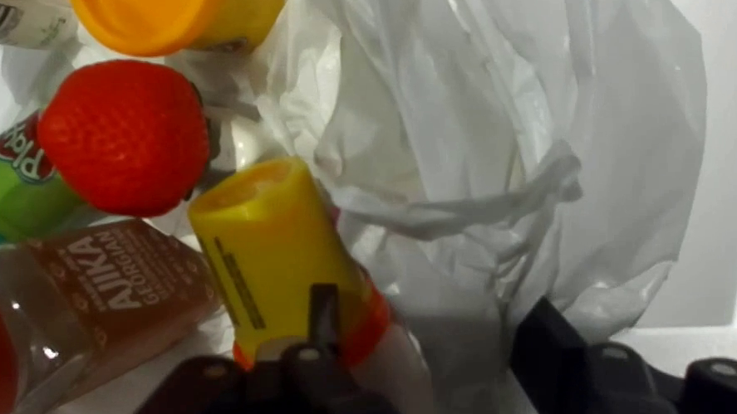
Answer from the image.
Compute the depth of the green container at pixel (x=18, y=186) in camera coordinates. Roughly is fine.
21 centimeters
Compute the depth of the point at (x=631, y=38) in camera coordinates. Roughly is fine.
16 centimeters
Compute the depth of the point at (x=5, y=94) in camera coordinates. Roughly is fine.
25 centimeters
